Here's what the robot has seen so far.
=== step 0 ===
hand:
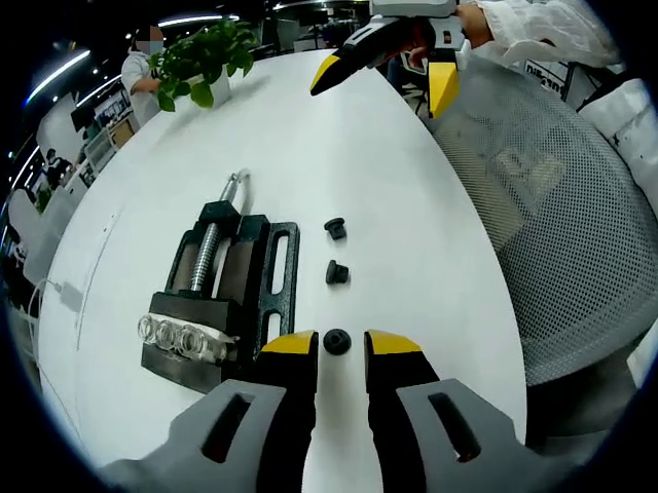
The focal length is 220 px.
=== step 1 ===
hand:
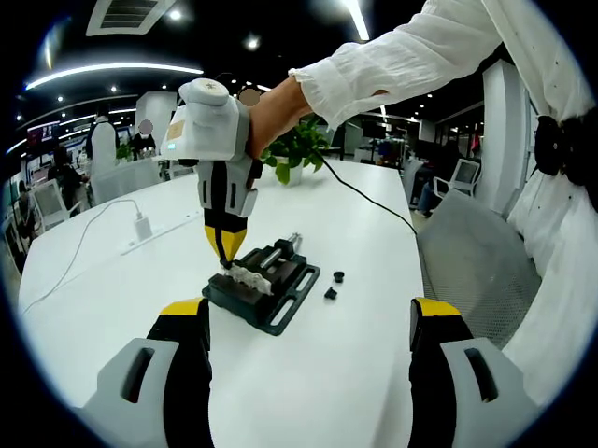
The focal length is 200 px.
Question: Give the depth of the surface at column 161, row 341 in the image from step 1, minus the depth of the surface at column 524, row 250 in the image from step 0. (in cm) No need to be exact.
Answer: -10 centimetres

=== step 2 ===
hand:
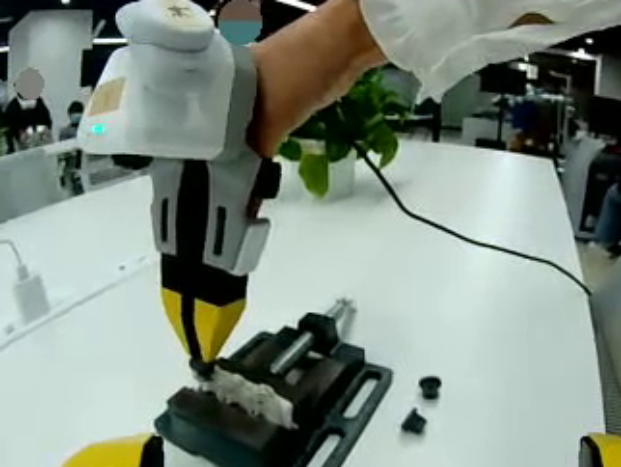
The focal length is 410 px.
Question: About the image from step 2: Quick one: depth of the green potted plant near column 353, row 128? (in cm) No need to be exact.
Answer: 80 centimetres

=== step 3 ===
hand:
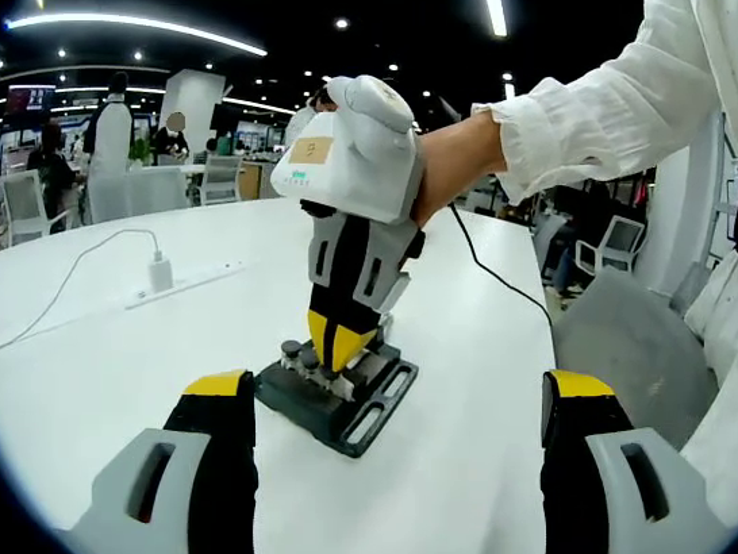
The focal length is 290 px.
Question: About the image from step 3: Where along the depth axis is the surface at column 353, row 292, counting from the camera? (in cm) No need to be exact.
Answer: 20 centimetres

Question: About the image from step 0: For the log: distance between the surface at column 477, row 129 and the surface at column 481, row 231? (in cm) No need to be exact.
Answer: 15 centimetres

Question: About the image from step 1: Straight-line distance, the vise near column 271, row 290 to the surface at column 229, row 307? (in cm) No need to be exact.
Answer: 6 centimetres

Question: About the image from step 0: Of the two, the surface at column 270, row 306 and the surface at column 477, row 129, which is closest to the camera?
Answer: the surface at column 270, row 306

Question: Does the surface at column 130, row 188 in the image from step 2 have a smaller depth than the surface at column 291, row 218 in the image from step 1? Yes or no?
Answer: no

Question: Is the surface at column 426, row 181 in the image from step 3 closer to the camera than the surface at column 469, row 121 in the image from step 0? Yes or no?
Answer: yes

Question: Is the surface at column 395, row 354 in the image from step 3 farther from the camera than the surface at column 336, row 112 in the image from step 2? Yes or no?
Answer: no

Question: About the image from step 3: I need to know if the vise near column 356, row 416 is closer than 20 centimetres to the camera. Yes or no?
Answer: no

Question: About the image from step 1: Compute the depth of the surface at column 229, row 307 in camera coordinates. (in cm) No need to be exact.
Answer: 23 centimetres

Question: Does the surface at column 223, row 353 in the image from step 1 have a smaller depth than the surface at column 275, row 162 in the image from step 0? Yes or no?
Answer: yes

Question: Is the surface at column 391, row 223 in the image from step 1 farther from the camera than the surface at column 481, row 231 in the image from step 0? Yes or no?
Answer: yes

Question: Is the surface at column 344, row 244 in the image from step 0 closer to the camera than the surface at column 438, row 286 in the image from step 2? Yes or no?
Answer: yes

